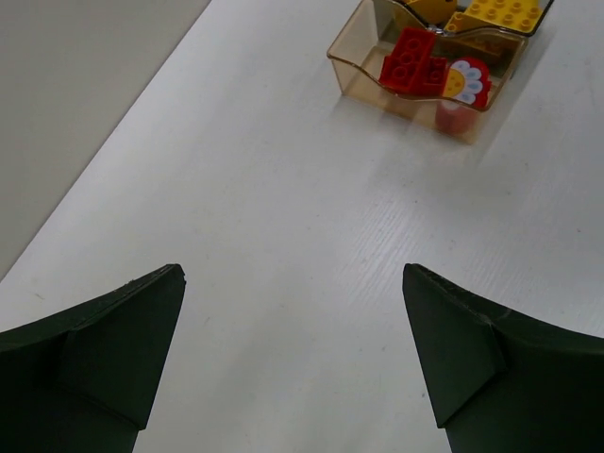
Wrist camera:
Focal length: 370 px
left or right of the gripper, the amber bin @ [368, 38]?
right
how far ahead along the gripper direction is the amber bin @ [368, 38]
In millimetres, please.
329
